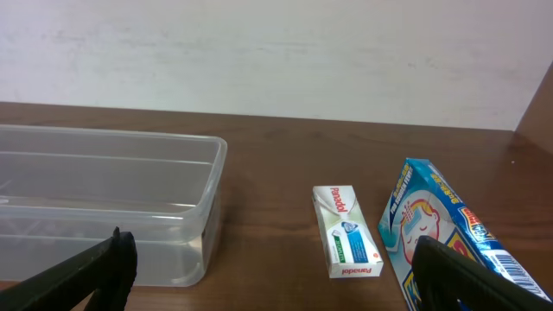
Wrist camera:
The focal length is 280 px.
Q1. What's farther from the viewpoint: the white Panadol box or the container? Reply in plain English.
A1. The more distant is the container.

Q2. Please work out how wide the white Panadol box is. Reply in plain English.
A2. My estimate is 5.0cm.

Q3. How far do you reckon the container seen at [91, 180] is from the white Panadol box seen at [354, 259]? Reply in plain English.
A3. It's about 31.6cm.

